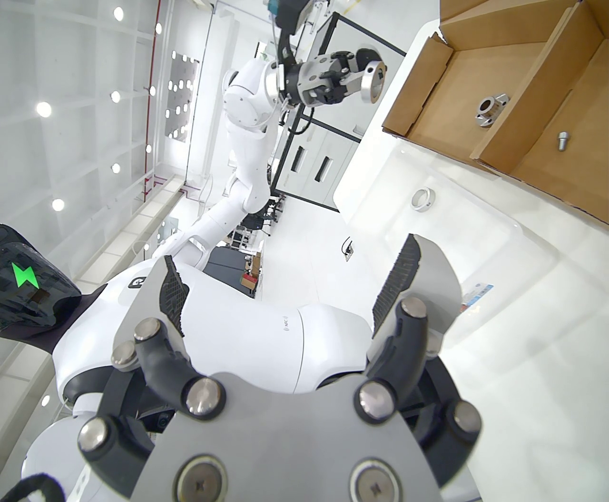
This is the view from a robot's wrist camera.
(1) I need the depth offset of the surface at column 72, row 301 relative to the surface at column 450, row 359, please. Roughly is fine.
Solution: The surface at column 72, row 301 is 13 cm farther back.
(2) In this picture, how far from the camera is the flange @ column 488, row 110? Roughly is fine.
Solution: 34 cm or so.
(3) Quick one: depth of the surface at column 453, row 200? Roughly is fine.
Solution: I'd say 39 cm.
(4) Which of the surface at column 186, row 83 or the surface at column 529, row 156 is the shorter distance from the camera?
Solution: The surface at column 529, row 156, I think.
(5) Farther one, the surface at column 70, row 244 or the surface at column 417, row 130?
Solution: I'd go with the surface at column 70, row 244.
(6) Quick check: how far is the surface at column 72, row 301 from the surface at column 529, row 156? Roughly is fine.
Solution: About 82 cm apart.
